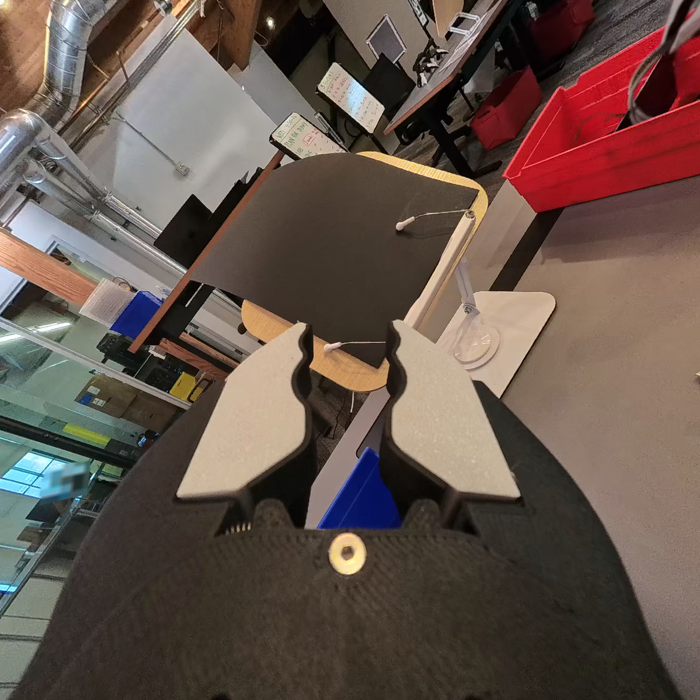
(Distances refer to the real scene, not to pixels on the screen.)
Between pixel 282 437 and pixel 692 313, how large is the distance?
0.437 metres

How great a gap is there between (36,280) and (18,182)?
878mm

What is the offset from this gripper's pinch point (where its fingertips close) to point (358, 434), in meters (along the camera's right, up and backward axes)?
(0.017, -0.178, -0.438)

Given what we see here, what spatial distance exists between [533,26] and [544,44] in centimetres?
17.0

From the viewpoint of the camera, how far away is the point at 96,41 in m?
2.832

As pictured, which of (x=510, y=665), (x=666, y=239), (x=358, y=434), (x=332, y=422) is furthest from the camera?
(x=332, y=422)

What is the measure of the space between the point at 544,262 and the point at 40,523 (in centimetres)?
611.3

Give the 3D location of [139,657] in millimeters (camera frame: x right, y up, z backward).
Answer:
(-28, -41, -39)

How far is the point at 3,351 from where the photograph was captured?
132.93 inches

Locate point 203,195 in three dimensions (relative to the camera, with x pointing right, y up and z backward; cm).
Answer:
(-192.8, 203.4, -385.9)

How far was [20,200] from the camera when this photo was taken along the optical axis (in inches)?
107.50

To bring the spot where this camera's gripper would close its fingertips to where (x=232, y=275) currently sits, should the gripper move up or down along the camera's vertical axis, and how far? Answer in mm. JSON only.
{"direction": "up", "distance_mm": 104}

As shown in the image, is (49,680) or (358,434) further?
(358,434)

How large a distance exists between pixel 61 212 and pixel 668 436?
482.7cm

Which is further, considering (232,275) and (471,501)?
(232,275)

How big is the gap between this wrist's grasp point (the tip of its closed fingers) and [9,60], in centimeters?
450.5

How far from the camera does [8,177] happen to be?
2.038 metres

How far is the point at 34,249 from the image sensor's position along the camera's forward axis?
1.932 metres

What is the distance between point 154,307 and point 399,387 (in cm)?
157.5

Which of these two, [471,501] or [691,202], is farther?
[691,202]

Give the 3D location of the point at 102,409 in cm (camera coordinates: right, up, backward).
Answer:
(-413.5, -99.8, -491.7)

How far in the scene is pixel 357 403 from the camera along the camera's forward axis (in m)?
1.907

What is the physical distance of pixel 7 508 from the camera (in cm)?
396.3

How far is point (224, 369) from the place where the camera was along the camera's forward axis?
1.798 m

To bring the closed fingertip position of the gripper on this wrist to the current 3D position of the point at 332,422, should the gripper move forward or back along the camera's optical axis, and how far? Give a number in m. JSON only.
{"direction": "forward", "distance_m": 1.857}

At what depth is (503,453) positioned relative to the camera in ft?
0.229

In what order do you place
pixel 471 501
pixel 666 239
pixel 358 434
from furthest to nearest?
pixel 358 434 → pixel 666 239 → pixel 471 501
